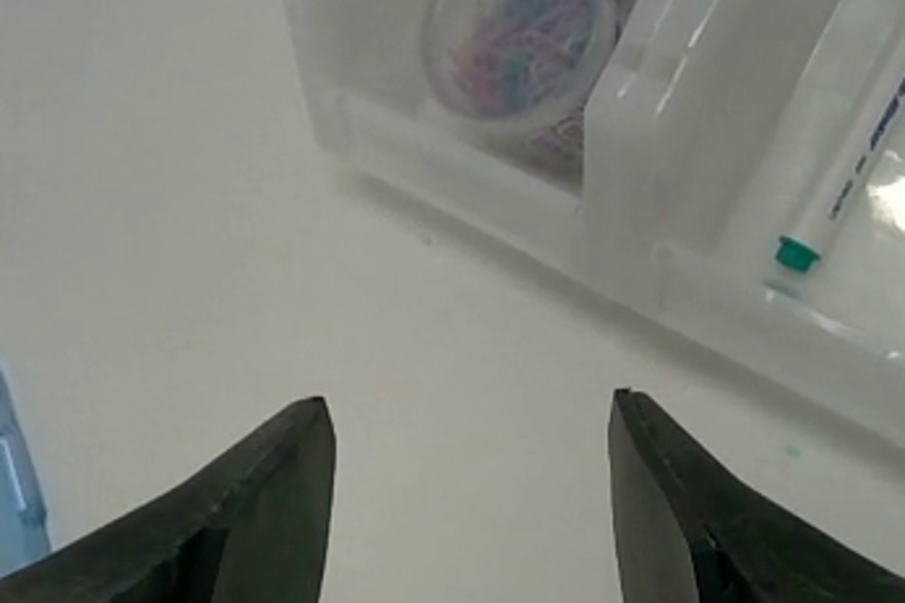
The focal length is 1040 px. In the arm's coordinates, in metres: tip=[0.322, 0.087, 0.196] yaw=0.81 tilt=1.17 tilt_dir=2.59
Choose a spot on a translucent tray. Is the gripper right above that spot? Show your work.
Translucent tray: at (710, 212)
Spot straight below the gripper: (752, 479)
Error right in the picture ≈ 0.000 m
Error up in the picture ≈ 0.072 m
Picture right, in the arm's axes = (cos(yaw), sin(yaw)) = (cos(0.81), sin(0.81)) = (0.689, 0.724)
Picture up, in the arm's axes = (-sin(yaw), cos(yaw)) = (-0.724, 0.689)
Move = error right × picture right + error up × picture up = 0.000 × (0.689, 0.724) + 0.072 × (-0.724, 0.689) = (-0.052, 0.050) m
Target = tip + move = (0.322, 0.087) + (-0.052, 0.050) = (0.270, 0.137) m
Length of the move = √((-0.052)² + 0.050²) = 0.072 m
Lined up (within 0.02 m)? 0.072 ≥ 0.02, so no
